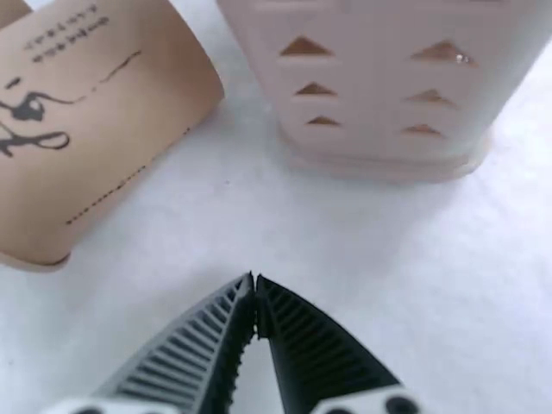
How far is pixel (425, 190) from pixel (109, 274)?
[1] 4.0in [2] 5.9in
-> 2
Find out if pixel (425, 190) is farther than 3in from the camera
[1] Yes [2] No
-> 1
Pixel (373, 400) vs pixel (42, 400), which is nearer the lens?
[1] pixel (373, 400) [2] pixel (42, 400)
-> 1
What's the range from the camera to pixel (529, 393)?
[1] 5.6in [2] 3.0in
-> 1
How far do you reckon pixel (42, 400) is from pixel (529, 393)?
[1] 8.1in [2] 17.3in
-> 1
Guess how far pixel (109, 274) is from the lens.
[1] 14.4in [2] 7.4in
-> 2
